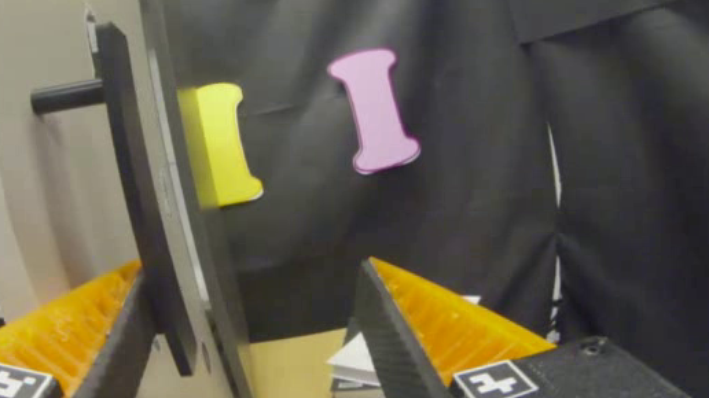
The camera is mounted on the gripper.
What's the z-distance of the cabinet door near [40, 77] from the camera? -> From the lens, the cabinet door near [40, 77] is about 10.4 cm away.
How far does point [542, 198] lie from the point of view of this shot? -> The scene depth at point [542, 198] is 86.5 cm.
Check: point [480, 48] nearer than 200 cm to camera? (Y/N) -> Y.
Which object has the greater depth, point [44, 313] or point [246, 69]? -> Checking point [44, 313] against point [246, 69], the farther from the camera turns out to be point [246, 69].
Depth to point [331, 247], please. -> The photo places point [331, 247] at a depth of 84.0 cm.
How far away from the viewer does point [440, 349] sit? -> Along the camera's viewing axis, point [440, 349] is 10.1 cm out.
Guess how far point [408, 325] is from the lens. -> In camera coordinates, point [408, 325] has a depth of 11.0 cm.
